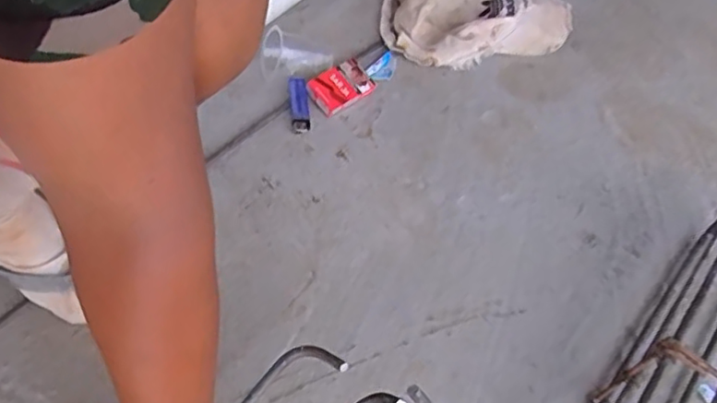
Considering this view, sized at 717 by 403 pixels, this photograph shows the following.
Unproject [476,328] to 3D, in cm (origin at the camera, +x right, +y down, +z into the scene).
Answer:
(12.5, 13.9, 68.5)

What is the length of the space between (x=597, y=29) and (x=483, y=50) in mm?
209

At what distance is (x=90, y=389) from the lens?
57.9 centimetres

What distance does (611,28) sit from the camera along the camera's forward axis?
3.428ft

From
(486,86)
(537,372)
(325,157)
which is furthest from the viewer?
(486,86)

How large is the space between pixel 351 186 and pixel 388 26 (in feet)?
1.021

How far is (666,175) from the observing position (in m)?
0.875

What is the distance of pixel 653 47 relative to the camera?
1.029 m

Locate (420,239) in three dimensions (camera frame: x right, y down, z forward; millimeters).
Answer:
(70, 45, 741)

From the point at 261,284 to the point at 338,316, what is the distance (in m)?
0.096

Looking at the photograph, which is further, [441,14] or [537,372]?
[441,14]

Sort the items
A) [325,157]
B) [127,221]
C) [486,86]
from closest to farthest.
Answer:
[127,221] → [325,157] → [486,86]

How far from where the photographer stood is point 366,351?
64.8 cm

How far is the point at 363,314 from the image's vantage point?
670 millimetres

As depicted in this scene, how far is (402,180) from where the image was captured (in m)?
0.781

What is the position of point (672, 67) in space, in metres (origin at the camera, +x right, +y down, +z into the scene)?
(0.466, -0.201, 1.003)

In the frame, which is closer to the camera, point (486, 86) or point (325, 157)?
point (325, 157)

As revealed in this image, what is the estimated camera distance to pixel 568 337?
0.701m

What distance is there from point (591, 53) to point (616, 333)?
0.468 meters

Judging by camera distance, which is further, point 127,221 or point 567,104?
point 567,104

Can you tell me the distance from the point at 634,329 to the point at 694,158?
30.2 centimetres

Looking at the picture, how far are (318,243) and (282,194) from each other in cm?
8.5

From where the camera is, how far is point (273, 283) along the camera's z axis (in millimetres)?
690
